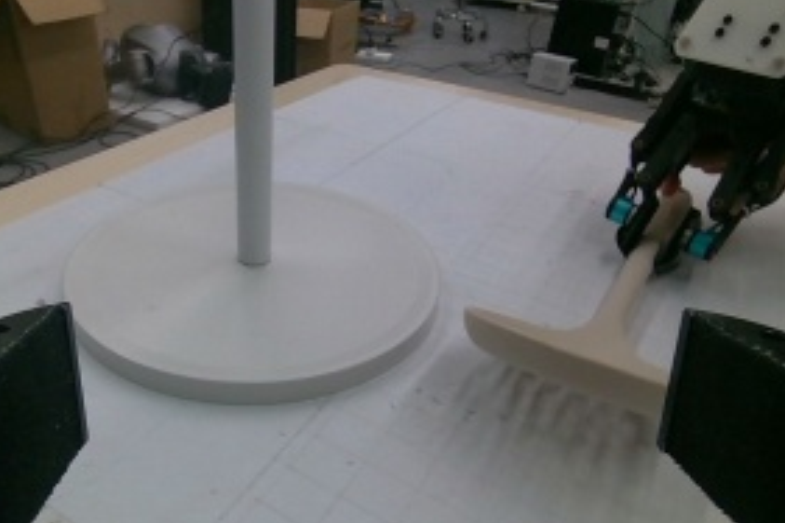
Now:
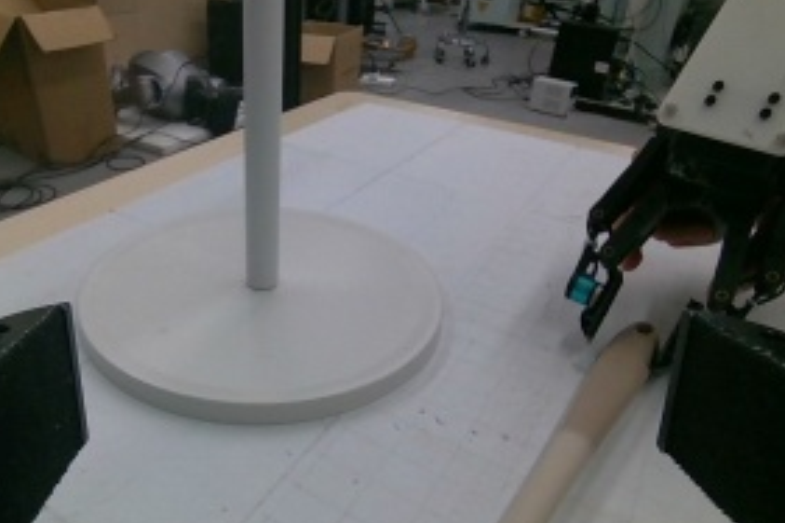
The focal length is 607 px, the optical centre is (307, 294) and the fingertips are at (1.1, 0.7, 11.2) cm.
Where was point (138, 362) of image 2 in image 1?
[125, 340]
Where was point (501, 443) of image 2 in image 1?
[500, 423]
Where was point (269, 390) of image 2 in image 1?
[261, 368]
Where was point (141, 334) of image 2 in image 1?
[128, 311]
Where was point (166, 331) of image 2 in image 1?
[154, 309]
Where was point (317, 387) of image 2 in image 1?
[310, 365]
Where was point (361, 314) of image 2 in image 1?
[356, 291]
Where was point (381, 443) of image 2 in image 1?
[376, 423]
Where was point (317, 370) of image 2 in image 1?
[310, 348]
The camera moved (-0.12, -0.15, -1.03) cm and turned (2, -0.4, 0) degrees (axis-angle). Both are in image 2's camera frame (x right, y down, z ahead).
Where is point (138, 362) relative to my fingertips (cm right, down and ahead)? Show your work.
Match in image 1: (125, 340)
Lens distortion: small
With the camera's turn undone = (125, 340) rotated by (-2, 0.4, 0) degrees = (129, 361)
Disparity in x = 129 − 138 = -9 px, too small to triangulate
Depth by eye ≈ 28.8 cm
Right of the camera = (x − centre x) × depth ÷ focal length = (138 − 307) × 28.8 ÷ 607 = -8.0 cm
Down from the camera = (y − centre y) × depth ÷ focal length = (362 − 294) × 28.8 ÷ 607 = 3.2 cm
From the fingertips = (right, down, depth) − fingertips = (-8.0, 3.2, 28.8) − (1.1, 0.7, 11.2) = (-9.1, 2.5, 17.6) cm
Between the fingers? no
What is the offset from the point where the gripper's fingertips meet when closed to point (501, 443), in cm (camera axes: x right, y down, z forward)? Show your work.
Match in image 1: (500, 423)
Lens distortion: small
With the camera's turn undone = (500, 423) rotated by (-2, 0.4, 0) degrees = (506, 446)
Disparity in x = 506 − 501 = 5 px, too small to triangulate
Depth by eye ≈ 26.9 cm
Right of the camera = (x − centre x) × depth ÷ focal length = (501 − 307) × 26.9 ÷ 607 = 8.6 cm
Down from the camera = (y − centre y) × depth ÷ focal length = (443 − 294) × 26.9 ÷ 607 = 6.6 cm
From the fingertips = (right, down, depth) − fingertips = (8.6, 6.6, 26.9) − (1.1, 0.7, 11.2) = (7.5, 5.9, 15.7) cm
Between the fingers? no
